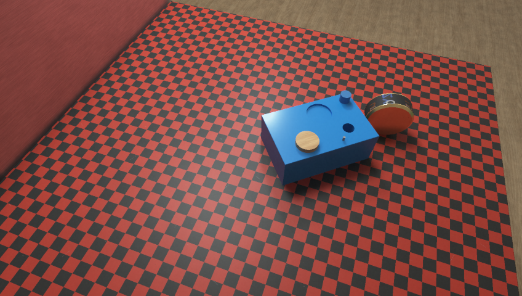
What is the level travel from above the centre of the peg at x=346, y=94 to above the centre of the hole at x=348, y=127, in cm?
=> Approximately 6.6 centimetres
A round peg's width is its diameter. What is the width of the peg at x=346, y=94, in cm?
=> Approximately 1.9 centimetres
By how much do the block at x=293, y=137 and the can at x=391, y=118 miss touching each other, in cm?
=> Approximately 1.8 centimetres
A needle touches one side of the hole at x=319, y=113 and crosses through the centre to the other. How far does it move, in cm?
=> Approximately 4.6 centimetres
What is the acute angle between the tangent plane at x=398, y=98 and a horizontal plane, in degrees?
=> Approximately 6 deg
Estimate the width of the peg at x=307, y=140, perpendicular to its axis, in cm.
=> Approximately 3.9 centimetres
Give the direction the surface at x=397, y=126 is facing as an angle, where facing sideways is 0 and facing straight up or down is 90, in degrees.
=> Approximately 0 deg
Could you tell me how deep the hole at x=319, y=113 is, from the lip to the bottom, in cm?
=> Approximately 0.4 centimetres
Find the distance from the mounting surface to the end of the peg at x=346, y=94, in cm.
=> Approximately 1.6 centimetres
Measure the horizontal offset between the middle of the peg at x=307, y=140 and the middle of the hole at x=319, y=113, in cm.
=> Approximately 7.3 centimetres
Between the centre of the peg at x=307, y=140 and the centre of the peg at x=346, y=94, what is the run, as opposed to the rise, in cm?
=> Approximately 12.6 centimetres
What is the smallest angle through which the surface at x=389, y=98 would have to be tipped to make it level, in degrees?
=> Approximately 16 deg
